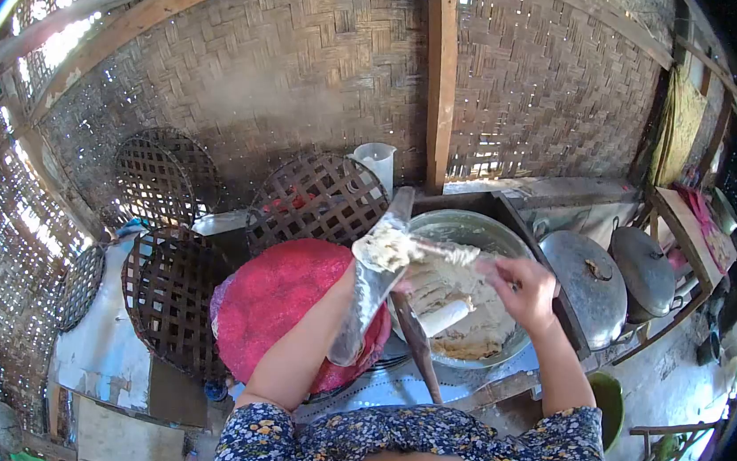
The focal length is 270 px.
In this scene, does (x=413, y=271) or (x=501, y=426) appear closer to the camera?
(x=413, y=271)

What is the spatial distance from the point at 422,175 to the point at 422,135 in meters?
0.147

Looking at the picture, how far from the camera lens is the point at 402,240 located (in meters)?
0.330

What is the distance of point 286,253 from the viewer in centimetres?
59.8

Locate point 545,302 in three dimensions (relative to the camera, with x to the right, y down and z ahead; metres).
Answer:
(0.245, 0.096, 0.305)

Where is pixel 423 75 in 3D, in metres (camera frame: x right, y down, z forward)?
(0.150, -0.414, 0.632)

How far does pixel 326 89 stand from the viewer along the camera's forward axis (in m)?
0.617

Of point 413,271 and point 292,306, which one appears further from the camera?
point 413,271

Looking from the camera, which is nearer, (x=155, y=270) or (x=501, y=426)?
(x=155, y=270)

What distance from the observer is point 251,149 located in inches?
28.42

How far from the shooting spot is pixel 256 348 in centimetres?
44.5

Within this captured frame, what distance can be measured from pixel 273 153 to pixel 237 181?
17.5 centimetres

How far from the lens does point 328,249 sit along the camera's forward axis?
1.982 feet

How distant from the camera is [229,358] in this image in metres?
0.428

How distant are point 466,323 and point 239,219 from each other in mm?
765

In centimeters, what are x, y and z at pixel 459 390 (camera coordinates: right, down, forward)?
(22.5, 38.5, 55.0)

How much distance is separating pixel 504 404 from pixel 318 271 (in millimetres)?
1224

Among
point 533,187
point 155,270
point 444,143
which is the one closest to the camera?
point 155,270

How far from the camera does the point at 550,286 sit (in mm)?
309

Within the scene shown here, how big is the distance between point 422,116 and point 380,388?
0.734m

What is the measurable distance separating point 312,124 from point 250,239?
36.2 cm

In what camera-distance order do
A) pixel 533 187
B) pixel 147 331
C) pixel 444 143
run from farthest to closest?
1. pixel 533 187
2. pixel 444 143
3. pixel 147 331

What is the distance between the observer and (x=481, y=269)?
13.69 inches
